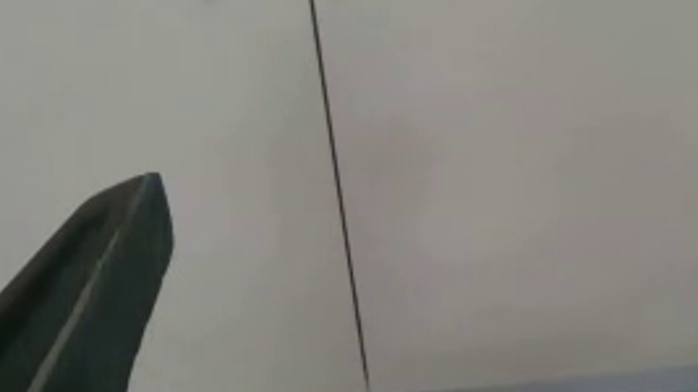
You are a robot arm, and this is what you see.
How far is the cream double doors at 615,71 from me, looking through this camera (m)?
I'd say 0.589 m.
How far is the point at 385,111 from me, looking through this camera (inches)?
The camera is 23.8 in from the point at 385,111.
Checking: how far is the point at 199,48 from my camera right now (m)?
Around 0.572 m.
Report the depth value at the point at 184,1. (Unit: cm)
The point at 184,1 sits about 55.2 cm away.
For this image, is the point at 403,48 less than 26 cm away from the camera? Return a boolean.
false
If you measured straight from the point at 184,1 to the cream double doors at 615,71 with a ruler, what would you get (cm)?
Around 29.2 cm.
